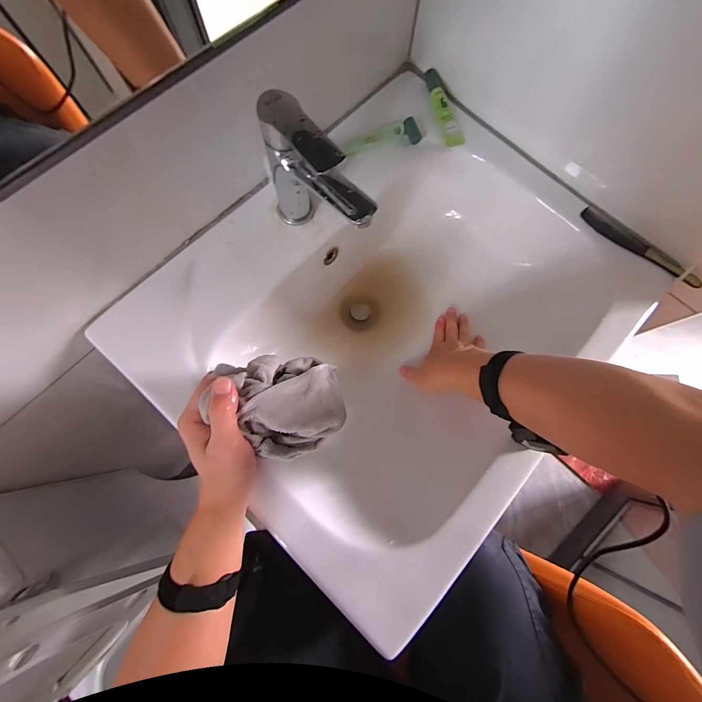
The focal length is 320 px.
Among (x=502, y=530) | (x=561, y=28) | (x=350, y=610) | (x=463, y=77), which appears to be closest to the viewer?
(x=350, y=610)

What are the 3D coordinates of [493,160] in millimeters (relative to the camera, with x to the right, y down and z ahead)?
(212, -283, 478)

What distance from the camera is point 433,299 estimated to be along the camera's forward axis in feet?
1.87

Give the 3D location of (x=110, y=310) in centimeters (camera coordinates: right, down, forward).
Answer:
(-29.3, -5.0, 39.2)

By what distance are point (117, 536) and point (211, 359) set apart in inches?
20.88

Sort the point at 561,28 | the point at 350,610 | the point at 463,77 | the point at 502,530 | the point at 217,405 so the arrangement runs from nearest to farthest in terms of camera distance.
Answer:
the point at 217,405 < the point at 350,610 < the point at 561,28 < the point at 463,77 < the point at 502,530

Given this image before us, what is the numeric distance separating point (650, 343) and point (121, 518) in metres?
1.85

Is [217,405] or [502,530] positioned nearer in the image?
[217,405]

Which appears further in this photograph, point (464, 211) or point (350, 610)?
point (464, 211)

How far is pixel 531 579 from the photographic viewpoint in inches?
15.20

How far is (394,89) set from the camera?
19.08 inches

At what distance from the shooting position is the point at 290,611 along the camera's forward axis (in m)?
0.37

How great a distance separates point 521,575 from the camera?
373 mm

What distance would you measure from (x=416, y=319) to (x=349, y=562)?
15.11 inches

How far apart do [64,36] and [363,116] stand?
43.2 cm

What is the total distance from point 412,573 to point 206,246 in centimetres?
45.6

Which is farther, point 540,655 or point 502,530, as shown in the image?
point 502,530

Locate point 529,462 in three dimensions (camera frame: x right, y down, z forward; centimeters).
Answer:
(20.4, 12.7, 36.8)

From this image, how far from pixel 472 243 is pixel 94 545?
2.849 feet

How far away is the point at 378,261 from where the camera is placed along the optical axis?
1.837 feet

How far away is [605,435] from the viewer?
9.10 inches

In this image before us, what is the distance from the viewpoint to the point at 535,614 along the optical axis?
1.161 feet

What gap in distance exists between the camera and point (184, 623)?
0.993 ft
